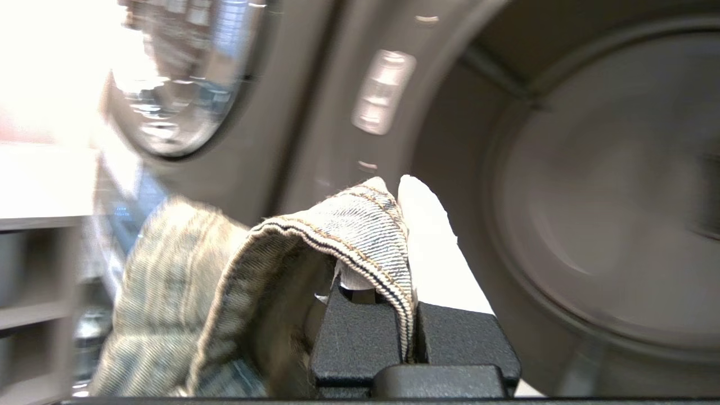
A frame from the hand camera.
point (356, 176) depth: 37.6 cm.
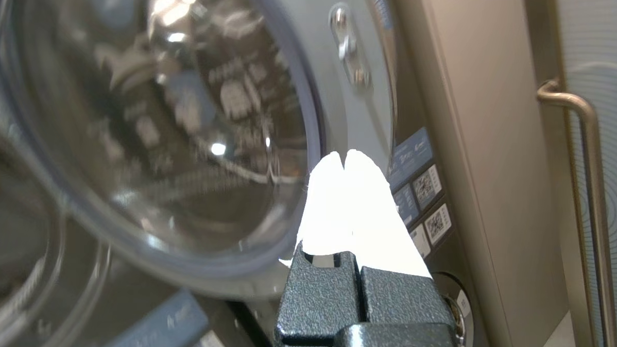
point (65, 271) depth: 54.4 cm.
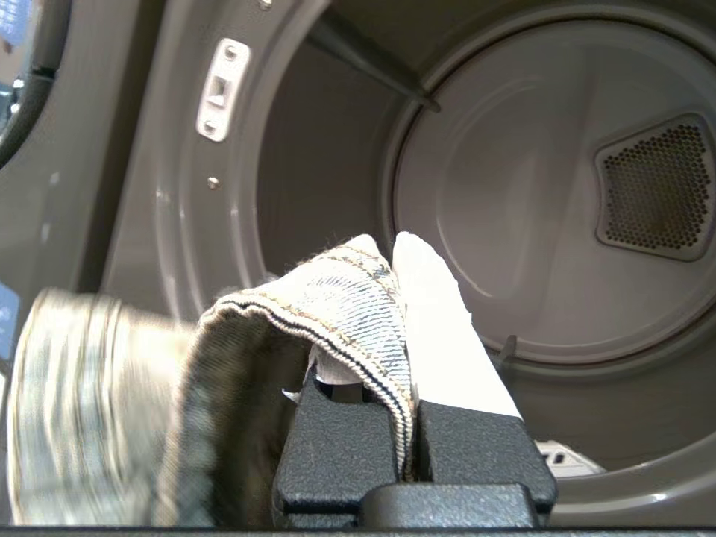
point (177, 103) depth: 41.3 cm.
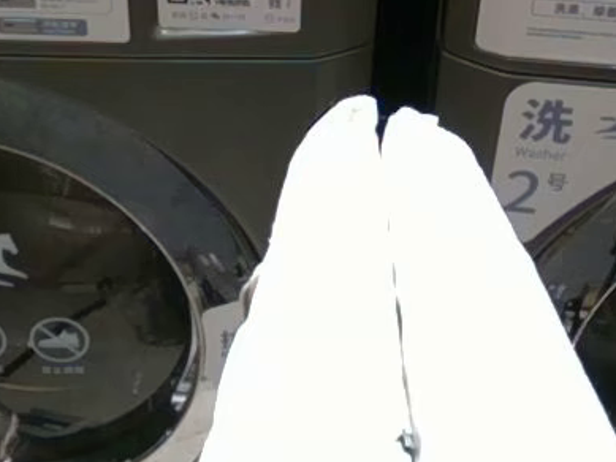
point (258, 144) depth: 79.4 cm.
